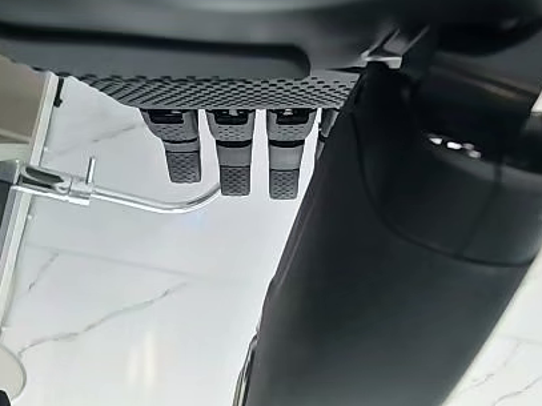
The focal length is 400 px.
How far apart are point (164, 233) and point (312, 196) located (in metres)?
0.708

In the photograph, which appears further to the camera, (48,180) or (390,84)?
(48,180)

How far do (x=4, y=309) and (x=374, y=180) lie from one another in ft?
2.618

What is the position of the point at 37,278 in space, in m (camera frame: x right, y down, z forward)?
(-0.401, 0.128, 0.699)

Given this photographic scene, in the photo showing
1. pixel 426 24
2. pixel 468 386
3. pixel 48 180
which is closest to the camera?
pixel 426 24

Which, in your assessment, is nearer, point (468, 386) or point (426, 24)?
point (426, 24)

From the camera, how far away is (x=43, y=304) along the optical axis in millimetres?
711

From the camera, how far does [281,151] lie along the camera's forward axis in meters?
0.169

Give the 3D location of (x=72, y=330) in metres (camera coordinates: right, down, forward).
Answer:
(-0.356, 0.226, 0.736)

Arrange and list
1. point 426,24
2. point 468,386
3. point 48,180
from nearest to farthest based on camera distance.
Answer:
point 426,24 → point 48,180 → point 468,386

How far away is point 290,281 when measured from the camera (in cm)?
7.4

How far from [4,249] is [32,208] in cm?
10.4

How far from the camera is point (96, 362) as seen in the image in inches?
30.00

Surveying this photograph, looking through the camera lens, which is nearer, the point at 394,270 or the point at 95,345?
the point at 394,270

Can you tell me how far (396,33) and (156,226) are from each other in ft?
2.373

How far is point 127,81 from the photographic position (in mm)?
78

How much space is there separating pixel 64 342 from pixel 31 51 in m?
0.803

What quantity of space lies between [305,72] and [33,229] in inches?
28.91

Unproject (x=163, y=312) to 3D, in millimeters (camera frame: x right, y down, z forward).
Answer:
(-206, 205, 779)

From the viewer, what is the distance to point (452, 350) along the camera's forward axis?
67 mm

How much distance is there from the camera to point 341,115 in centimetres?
6.4

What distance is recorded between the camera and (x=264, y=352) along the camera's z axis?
81 millimetres

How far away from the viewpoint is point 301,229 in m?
0.072
